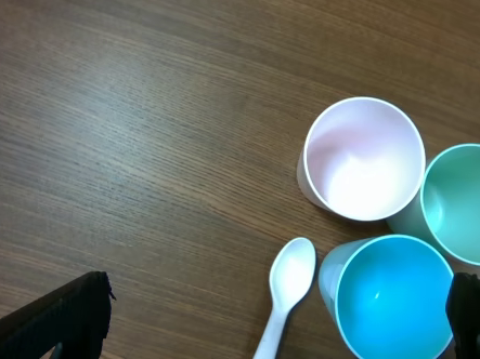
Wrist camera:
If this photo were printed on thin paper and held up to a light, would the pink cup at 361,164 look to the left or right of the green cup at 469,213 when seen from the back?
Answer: right
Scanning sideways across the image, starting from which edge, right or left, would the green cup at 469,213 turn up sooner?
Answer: right
